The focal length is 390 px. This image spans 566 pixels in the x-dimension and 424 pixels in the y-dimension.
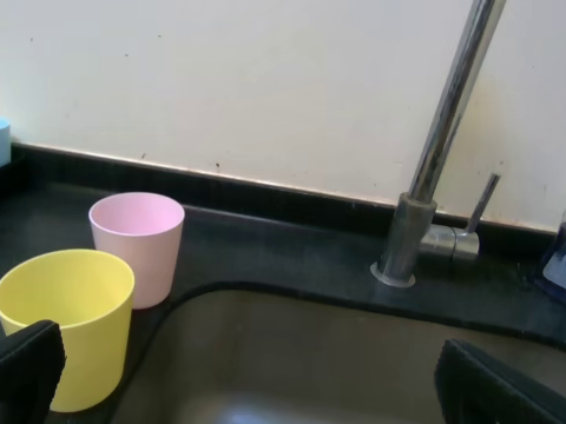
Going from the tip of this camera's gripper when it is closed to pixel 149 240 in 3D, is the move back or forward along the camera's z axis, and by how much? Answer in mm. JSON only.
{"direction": "forward", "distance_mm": 187}

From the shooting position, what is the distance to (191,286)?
0.357m

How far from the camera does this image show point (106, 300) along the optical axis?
0.253m

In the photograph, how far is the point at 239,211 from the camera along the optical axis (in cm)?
50.5

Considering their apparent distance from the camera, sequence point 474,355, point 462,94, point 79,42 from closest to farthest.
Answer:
point 474,355, point 462,94, point 79,42

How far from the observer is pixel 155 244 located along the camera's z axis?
289 millimetres

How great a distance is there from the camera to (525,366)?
0.401m

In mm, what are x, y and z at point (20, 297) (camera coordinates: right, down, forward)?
(-162, 53, 223)

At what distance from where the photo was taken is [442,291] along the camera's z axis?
430 millimetres

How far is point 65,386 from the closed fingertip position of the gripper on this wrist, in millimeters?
179

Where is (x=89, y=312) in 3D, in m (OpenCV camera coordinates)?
(-0.135, 0.070, 0.257)

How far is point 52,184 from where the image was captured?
491 millimetres

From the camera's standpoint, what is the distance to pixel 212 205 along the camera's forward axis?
502 millimetres

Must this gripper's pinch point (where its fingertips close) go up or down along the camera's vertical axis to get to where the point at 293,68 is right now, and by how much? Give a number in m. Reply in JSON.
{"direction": "up", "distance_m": 0.203}

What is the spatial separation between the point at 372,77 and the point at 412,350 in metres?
0.303

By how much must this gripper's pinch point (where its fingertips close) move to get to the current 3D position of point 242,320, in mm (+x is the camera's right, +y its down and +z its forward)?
(-34, 75, 292)

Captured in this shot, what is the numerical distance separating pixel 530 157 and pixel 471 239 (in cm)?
16.7

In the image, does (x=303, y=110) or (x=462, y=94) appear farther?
(x=303, y=110)

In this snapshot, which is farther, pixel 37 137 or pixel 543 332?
pixel 37 137

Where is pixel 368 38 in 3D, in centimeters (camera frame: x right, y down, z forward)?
(9.4, -19.4, 44.1)

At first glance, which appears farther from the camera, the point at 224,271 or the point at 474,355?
the point at 224,271

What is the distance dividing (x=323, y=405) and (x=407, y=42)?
0.413 metres

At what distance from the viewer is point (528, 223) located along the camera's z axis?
528 millimetres

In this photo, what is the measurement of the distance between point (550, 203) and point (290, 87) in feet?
1.178

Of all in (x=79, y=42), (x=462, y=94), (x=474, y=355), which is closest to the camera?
(x=474, y=355)

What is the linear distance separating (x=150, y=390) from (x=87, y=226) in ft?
0.677

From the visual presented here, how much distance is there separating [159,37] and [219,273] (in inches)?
11.19
